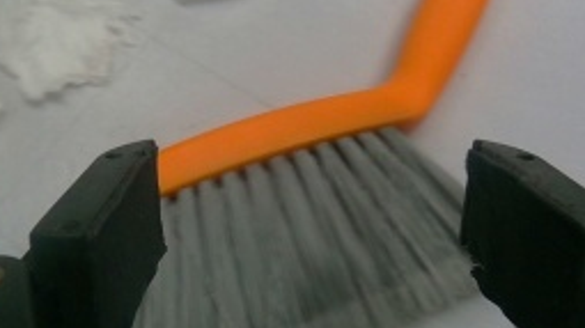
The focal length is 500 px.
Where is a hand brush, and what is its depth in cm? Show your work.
Pixel: (310, 212)
Opposite edges: (254, 118), (403, 322)
Size in pixels = √((403 − 254)² + (322 − 118)²) = 253 px
Real size ≈ 7.9 cm
Distance from the camera = focal length × real size ÷ size in pixels = 500 × 7.9 ÷ 253 = 15.6 cm
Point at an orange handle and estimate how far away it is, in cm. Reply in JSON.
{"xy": [310, 122], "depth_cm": 16.8}
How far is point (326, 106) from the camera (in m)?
0.171
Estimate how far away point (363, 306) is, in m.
0.148
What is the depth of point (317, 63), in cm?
19.8
